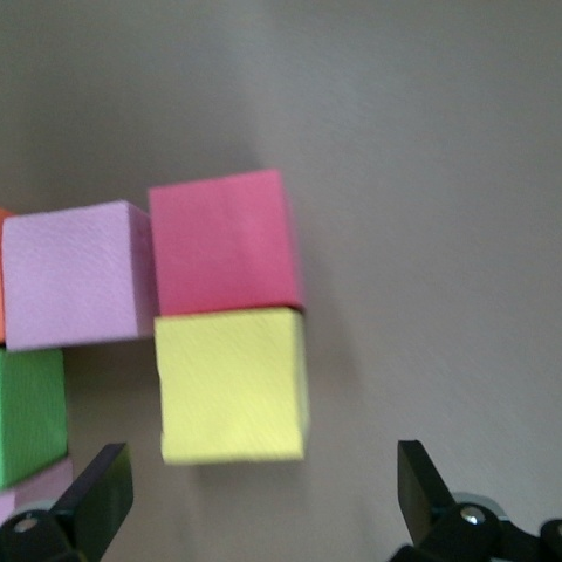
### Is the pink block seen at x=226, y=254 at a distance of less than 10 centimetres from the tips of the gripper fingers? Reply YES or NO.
YES

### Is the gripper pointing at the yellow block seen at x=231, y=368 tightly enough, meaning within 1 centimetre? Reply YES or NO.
NO

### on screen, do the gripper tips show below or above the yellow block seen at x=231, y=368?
below

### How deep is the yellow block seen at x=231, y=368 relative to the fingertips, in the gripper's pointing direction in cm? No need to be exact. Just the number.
2

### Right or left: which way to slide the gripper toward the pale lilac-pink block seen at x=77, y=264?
left

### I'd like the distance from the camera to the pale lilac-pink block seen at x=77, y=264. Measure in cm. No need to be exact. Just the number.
19

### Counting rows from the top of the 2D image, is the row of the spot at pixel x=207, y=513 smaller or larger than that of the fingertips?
larger

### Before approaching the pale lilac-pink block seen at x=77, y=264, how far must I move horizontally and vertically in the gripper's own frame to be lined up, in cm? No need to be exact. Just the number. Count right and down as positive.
(-8, -6)

